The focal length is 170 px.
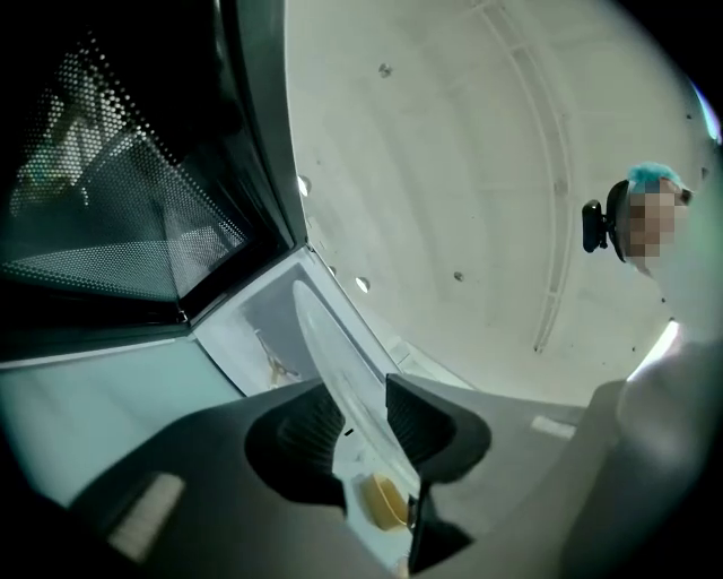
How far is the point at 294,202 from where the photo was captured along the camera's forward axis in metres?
0.131

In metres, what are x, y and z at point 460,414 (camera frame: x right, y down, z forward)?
(0.039, 0.050, 0.055)

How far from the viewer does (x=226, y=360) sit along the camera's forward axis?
0.212m

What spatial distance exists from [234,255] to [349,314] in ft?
0.600

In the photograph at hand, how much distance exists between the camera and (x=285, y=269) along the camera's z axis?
0.242 meters

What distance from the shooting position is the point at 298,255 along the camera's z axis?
0.245 m

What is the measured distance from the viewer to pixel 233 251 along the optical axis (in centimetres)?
15.6

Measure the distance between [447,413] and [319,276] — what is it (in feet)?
0.775

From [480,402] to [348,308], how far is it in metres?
0.228

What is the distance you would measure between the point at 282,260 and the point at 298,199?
0.123 metres

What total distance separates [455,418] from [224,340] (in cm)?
30.5

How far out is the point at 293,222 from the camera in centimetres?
15.6

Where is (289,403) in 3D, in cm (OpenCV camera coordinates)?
(-3.4, 5.1, 6.6)

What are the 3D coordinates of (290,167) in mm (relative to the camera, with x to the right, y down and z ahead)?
(-49, -83, 95)

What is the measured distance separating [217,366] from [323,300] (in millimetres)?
212

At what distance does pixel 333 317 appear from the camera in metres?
0.273

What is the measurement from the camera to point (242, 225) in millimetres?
132

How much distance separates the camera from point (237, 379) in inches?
8.56
